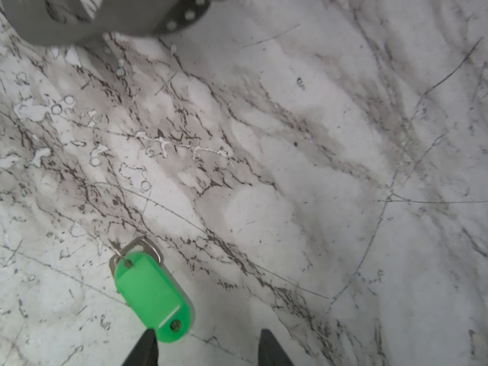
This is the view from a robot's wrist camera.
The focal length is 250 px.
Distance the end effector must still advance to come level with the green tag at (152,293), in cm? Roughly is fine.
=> Ignoring sideways offset, the green tag at (152,293) is ahead of the fingertips along the approach axis by 3 cm.
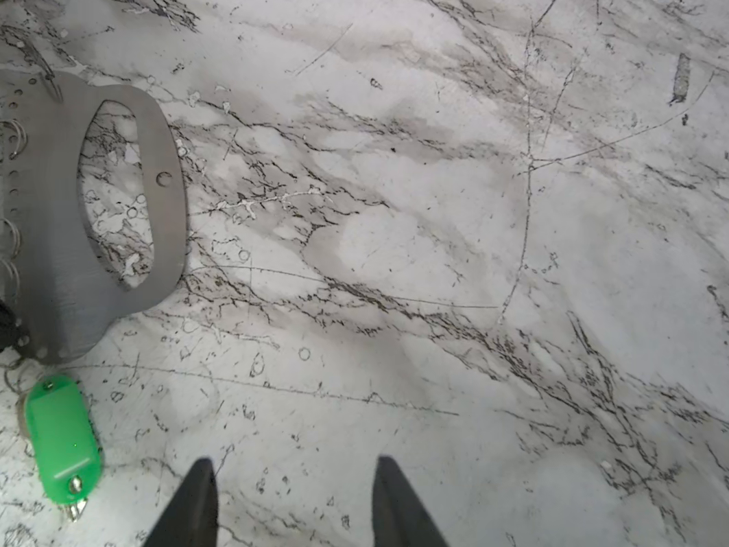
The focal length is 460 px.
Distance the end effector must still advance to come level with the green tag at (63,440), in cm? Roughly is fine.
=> Ignoring sideways offset, the green tag at (63,440) is ahead of the fingertips along the approach axis by 7 cm.
